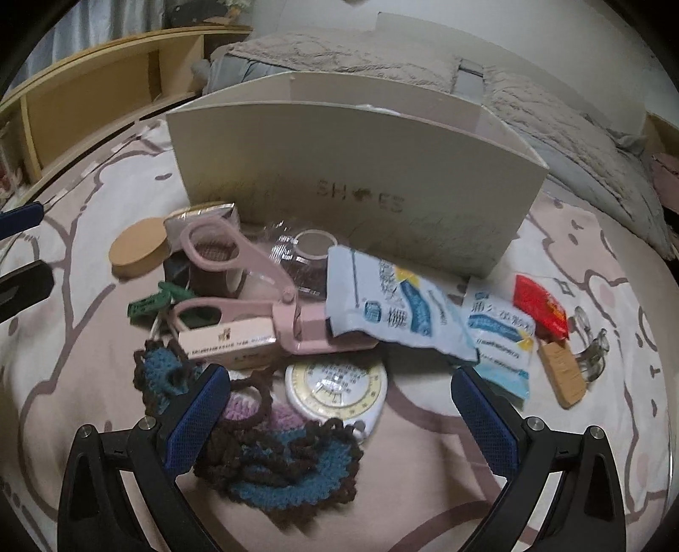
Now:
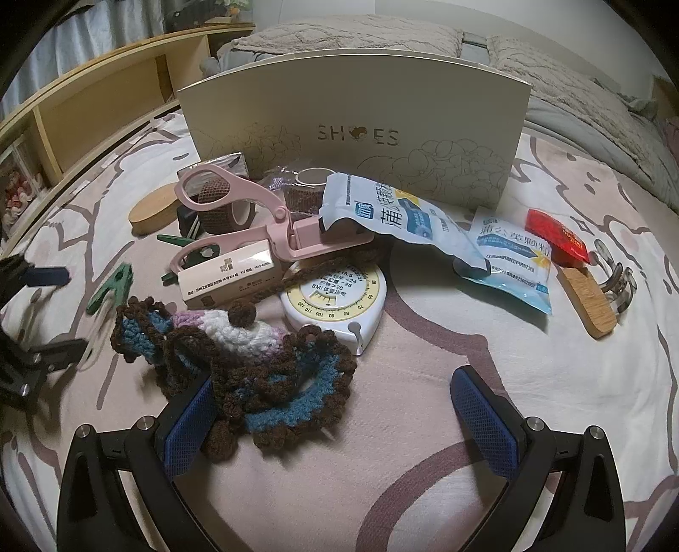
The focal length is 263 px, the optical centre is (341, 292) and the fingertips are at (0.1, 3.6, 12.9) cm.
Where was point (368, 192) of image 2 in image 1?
[373, 280]
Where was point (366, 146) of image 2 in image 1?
[367, 209]
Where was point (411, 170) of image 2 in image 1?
[410, 237]
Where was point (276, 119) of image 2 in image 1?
[273, 166]
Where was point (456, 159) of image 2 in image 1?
[458, 231]
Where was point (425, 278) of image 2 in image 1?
[420, 367]
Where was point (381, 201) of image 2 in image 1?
[385, 292]
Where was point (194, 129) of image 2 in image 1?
[181, 157]
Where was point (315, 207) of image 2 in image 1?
[313, 280]
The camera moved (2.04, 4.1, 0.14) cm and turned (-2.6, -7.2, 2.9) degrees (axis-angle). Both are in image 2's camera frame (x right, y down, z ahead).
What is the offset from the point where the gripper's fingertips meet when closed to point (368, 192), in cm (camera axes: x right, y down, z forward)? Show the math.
Same point in image 1: (373, 280)
Lens distortion: small
Corrected for the turn = (373, 280) rotated by (2.6, 7.2, -2.9) degrees = (406, 265)
Parallax in y = 265 - 192 = 73 px
Pixels from centre = 265 - 292 = -27 px
Depth = (focal length * move down - pixels from centre * move ahead) / parallax = (263 * 4.1 - (-27) * 0.14) / 73 = (1078.3 - (-3.78)) / 73 = 1082.08 / 73 = 14.8 cm
Right of the camera ~ 1.6 cm
Down from the camera ~ -5.9 cm
Offset = (right, down, depth) - fingertips = (1.6, -5.9, 14.8) - (0.1, 3.6, 12.9) = (1.5, -9.5, 1.9) cm
Would the fingertips close on that exact spot? no
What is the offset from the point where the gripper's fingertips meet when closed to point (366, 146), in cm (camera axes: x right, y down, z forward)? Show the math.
Same point in image 1: (367, 209)
Lens distortion: too large to triangulate
Depth ~ 17.8 cm
Right of the camera ~ 1.8 cm
Down from the camera ~ -11.1 cm
Offset = (right, down, depth) - fingertips = (1.8, -11.1, 17.8) - (0.1, 3.6, 12.9) = (1.7, -14.7, 4.9) cm
Would the fingertips close on that exact spot? no
